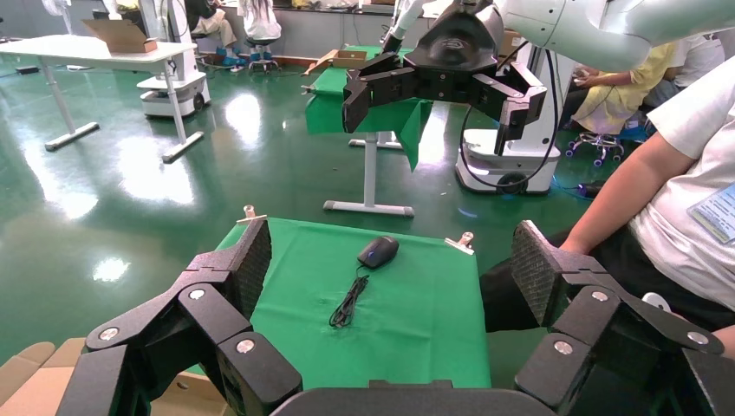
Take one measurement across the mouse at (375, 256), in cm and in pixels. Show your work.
Actual size ≈ 9.5 cm
Opposite edges: (365, 266), (394, 238)
Size in pixels = √((394 - 365)² + (266 - 238)²) = 40 px
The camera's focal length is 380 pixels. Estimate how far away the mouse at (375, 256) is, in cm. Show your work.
Distance = focal length × actual size / size in pixels = 380 × 9.5 / 40 = 90.2 cm
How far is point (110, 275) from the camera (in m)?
1.71
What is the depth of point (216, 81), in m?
4.39
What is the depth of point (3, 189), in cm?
224.6
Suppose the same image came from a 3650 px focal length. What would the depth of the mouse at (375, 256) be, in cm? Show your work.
Distance = focal length × actual size / size in pixels = 3650 × 9.5 / 40 = 866.9 cm
